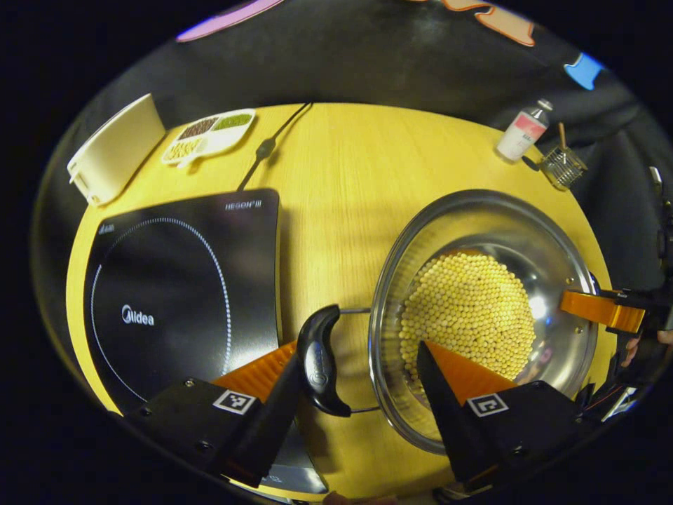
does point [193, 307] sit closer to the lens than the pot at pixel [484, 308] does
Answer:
yes
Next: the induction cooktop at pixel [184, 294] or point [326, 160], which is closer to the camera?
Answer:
the induction cooktop at pixel [184, 294]
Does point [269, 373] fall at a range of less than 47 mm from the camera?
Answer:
no
